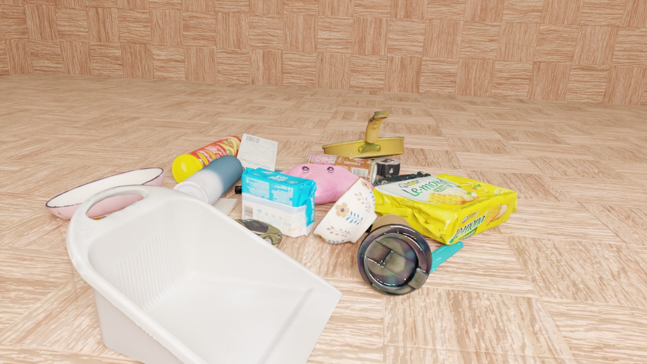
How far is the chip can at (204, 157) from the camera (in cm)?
102.8
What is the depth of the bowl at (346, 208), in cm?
71.5
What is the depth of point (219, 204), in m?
0.807
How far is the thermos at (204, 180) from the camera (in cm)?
85.6
